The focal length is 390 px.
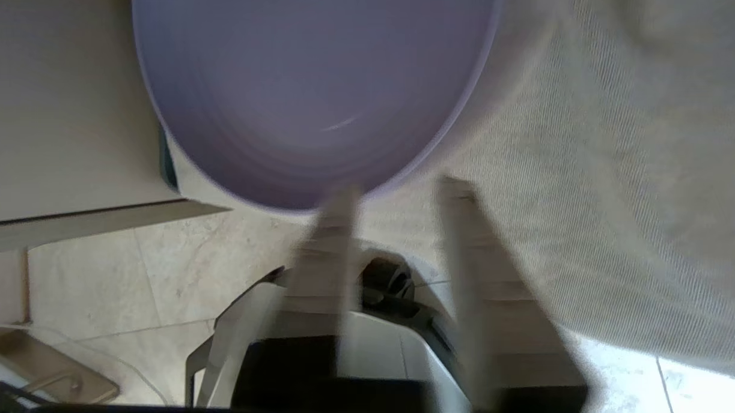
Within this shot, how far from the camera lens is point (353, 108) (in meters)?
0.193

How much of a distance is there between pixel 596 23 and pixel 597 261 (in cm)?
9.1

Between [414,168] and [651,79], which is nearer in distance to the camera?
[651,79]

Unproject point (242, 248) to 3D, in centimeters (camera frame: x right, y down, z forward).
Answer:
(-29.5, 9.8, 91.5)

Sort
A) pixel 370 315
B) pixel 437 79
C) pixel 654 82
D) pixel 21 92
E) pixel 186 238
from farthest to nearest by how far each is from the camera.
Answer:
pixel 186 238 > pixel 370 315 > pixel 21 92 > pixel 437 79 > pixel 654 82

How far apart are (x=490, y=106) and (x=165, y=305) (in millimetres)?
1130

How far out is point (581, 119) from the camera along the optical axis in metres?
0.147

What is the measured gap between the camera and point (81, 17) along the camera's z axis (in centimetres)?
22.0

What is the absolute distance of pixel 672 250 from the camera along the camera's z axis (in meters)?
0.141

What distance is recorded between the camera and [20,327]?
1350 mm

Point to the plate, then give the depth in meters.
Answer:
[312,92], 0.203 meters

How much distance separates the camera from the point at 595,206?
15.2cm

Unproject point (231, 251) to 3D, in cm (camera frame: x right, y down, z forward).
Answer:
(-32.6, 10.9, 93.1)

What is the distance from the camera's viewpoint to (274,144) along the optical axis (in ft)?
0.708

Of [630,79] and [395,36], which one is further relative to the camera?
[395,36]

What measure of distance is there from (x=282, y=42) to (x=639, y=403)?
687 millimetres

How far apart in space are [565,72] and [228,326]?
58.3 cm

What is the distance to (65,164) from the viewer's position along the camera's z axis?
226 millimetres
